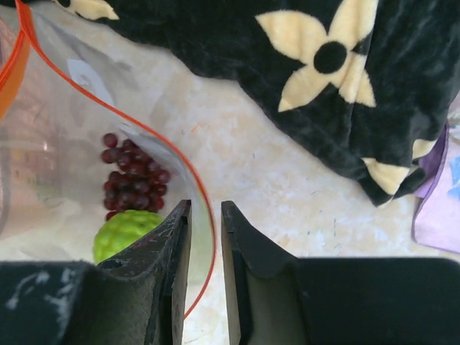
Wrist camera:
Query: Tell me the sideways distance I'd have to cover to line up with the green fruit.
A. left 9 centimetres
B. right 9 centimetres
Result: A
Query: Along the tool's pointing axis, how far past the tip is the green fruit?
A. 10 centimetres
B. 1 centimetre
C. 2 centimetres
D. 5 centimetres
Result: D
